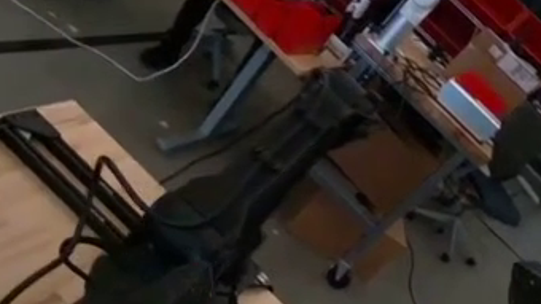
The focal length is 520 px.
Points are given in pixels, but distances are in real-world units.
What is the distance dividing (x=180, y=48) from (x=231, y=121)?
51.3cm

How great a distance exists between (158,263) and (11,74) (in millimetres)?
2085

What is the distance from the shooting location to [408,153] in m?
2.31

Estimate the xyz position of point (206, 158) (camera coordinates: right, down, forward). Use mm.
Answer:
(-315, 36, 2628)

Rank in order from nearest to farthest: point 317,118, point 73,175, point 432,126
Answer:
point 317,118 → point 73,175 → point 432,126

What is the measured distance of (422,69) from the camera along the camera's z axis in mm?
2298

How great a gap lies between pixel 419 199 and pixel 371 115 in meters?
1.88

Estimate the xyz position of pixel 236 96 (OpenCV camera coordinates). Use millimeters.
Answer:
(-162, -271, 2620)

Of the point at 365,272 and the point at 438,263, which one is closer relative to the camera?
the point at 365,272

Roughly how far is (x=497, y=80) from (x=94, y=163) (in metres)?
2.17

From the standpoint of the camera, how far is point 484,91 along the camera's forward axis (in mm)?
2396

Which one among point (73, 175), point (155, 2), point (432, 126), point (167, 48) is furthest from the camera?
point (155, 2)

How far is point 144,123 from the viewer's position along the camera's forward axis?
255.7cm

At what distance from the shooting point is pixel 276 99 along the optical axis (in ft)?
11.21

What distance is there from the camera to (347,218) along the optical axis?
8.151ft

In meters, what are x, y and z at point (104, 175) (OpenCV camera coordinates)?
(-0.268, 0.041, 0.865)

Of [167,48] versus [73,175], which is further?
[167,48]

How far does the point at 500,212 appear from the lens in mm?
3277

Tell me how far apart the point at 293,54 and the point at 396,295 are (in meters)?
1.45

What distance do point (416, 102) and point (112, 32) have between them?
1.78 meters

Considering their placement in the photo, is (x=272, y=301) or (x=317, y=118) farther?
(x=272, y=301)

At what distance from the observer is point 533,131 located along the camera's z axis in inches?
127.55

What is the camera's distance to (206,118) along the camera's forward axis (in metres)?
2.92
